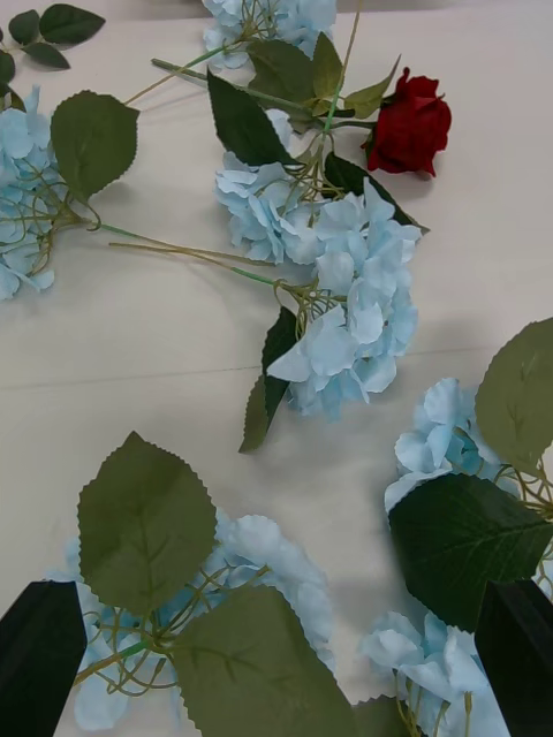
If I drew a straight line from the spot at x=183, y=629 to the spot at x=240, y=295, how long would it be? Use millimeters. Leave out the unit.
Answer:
258
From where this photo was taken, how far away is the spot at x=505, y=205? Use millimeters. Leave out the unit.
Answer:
430
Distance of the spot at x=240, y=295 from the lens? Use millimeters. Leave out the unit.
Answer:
398
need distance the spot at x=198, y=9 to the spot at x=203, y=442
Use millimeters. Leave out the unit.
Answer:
537
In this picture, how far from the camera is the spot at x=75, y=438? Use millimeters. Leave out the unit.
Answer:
353
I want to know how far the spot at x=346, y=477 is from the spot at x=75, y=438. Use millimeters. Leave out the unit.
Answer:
211
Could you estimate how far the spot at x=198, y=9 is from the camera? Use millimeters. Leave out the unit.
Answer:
548
